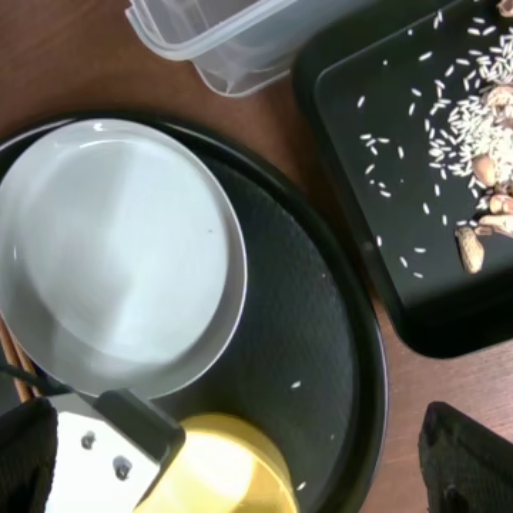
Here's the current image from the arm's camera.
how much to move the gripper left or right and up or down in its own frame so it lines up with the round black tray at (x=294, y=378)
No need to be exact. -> right 4 cm; down 13 cm
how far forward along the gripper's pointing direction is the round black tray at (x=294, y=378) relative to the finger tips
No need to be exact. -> 17 cm
